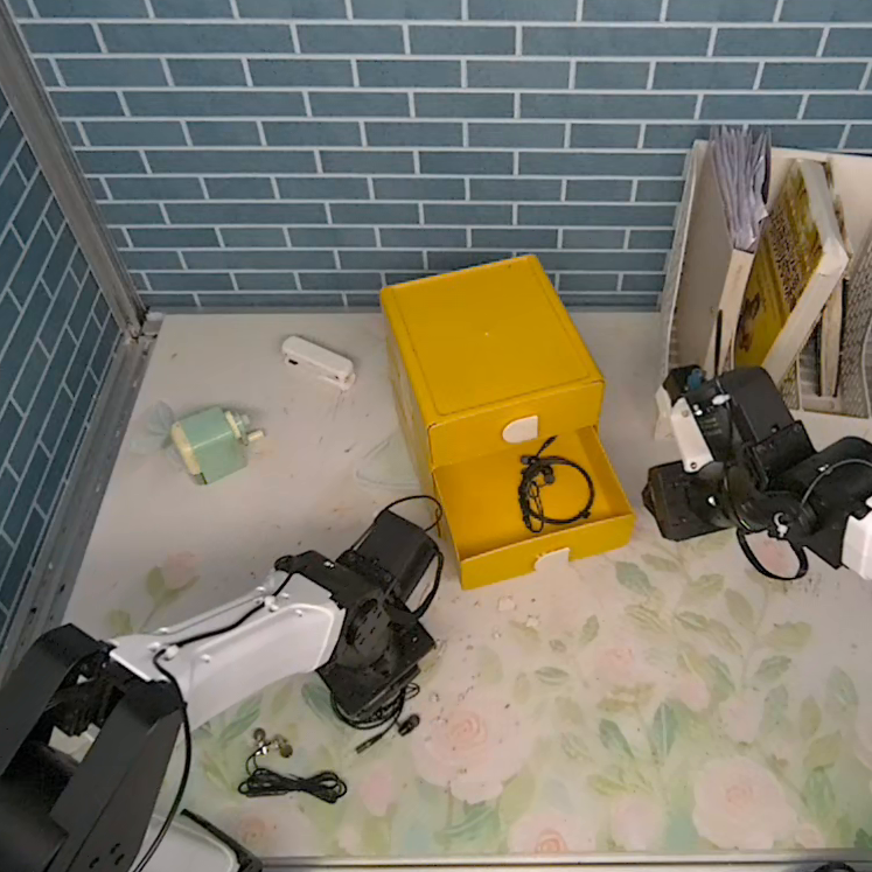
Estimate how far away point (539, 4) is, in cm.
92.5
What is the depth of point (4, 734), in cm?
45.2
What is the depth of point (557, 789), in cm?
82.9
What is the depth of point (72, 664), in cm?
46.2
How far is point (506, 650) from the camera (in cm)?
92.1
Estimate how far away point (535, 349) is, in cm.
89.7
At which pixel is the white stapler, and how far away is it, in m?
(335, 368), 1.133 m
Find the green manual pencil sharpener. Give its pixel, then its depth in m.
(213, 445), 1.002 m
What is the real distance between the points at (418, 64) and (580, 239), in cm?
32.7
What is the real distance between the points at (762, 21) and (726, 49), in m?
0.05
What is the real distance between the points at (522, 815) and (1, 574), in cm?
63.1
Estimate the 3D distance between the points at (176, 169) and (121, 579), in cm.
50.7
